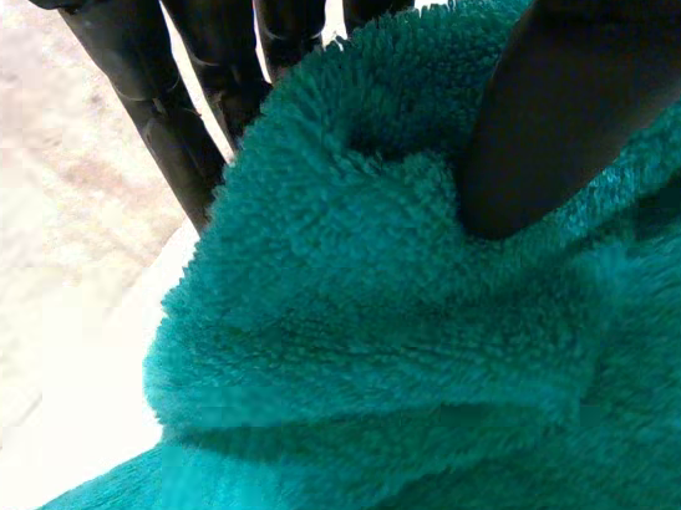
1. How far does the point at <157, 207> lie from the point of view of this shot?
approximately 22.0 in
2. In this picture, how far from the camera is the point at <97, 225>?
approximately 20.3 in
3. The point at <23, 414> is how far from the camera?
approximately 17.9 in
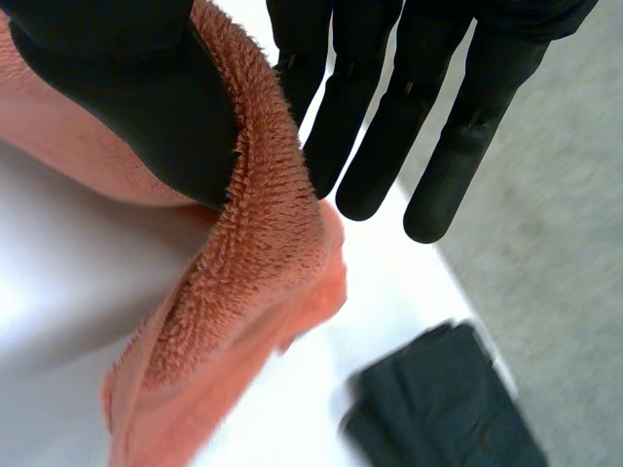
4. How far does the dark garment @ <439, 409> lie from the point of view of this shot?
approximately 15.3 in
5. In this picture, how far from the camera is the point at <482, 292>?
approximately 26.8 in
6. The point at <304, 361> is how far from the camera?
approximately 15.0 in
